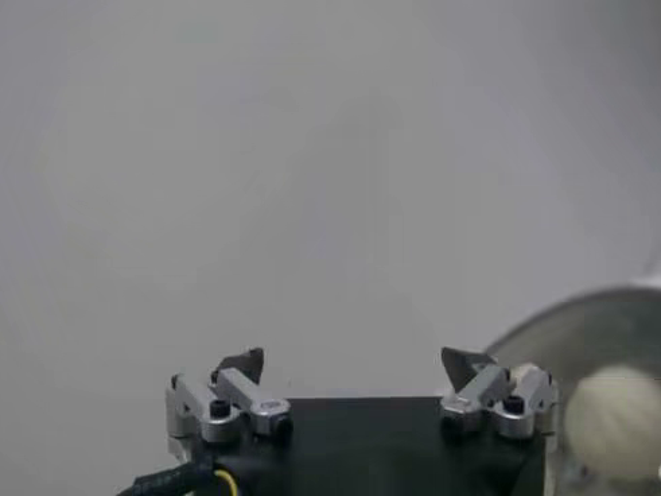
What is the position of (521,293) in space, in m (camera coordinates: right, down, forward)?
(0.272, 0.064, 0.627)

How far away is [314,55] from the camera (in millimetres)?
627

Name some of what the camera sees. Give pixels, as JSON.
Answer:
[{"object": "baozi", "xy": [623, 419]}]

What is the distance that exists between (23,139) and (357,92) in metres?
0.444

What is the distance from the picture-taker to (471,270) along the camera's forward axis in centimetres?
62.3

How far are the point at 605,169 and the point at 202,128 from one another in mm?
598

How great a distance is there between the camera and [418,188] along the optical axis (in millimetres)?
627

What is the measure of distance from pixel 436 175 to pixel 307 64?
241 millimetres

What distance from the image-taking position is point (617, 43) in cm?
70.4

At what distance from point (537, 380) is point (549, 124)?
60.3 centimetres

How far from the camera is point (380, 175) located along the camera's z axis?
621 mm

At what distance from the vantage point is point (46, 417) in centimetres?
53.0

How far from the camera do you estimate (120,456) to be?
1.759 feet

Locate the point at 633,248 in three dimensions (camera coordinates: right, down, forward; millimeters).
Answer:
(456, 1, 660)

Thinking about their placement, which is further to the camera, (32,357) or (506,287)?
(506,287)

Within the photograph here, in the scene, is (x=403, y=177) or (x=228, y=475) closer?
(x=228, y=475)

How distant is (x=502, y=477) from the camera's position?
0.422 ft

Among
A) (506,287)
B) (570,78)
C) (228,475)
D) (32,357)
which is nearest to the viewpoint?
(228,475)
